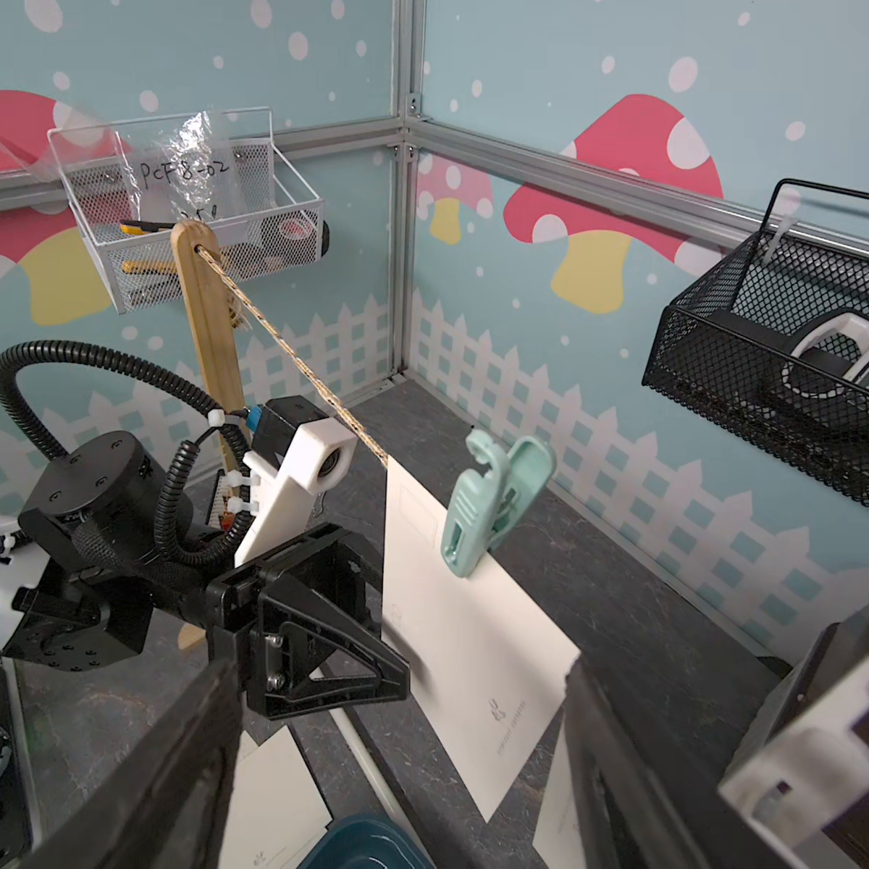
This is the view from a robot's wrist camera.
- hand lateral shift for the mint clothespin located at (495, 505): 2.9 centimetres to the right
- remaining stroke from the gripper tips to the mint clothespin located at (495, 505): 6.0 centimetres
